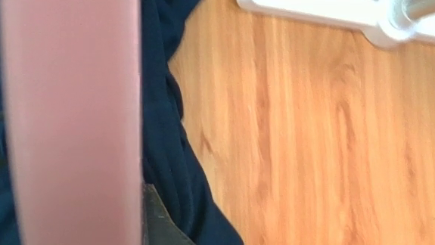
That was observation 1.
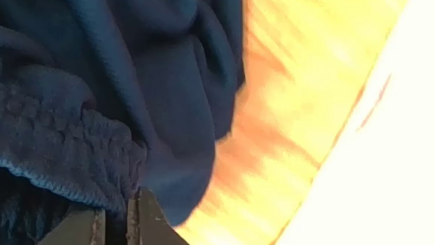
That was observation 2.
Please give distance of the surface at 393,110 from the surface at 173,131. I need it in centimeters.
Around 10.6cm.
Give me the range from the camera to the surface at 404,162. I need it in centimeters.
Around 24.8cm.
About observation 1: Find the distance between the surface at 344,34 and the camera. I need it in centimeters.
Around 55.8cm.
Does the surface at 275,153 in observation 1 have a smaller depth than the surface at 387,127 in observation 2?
No.
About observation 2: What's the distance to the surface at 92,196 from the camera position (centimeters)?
Around 12.5cm.
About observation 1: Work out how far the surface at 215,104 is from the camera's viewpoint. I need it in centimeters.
Around 48.4cm.
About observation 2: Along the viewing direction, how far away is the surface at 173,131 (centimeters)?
Around 19.7cm.
